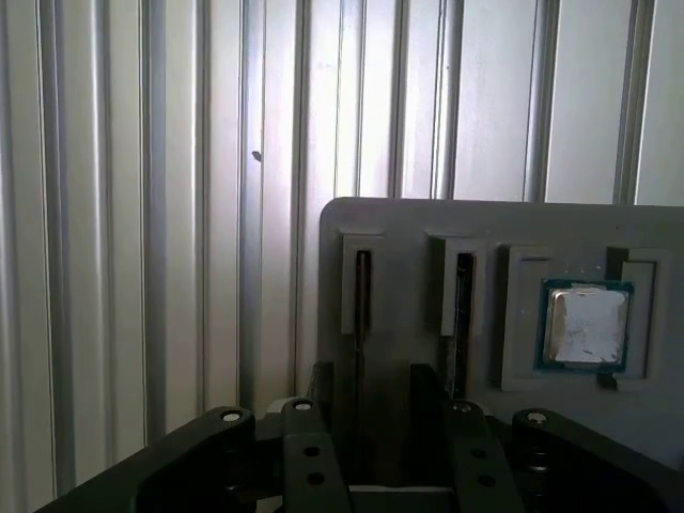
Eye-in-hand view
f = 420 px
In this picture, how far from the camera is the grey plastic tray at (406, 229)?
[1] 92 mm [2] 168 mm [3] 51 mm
2
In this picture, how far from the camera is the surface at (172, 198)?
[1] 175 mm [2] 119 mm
1
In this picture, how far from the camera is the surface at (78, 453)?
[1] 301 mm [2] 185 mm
2
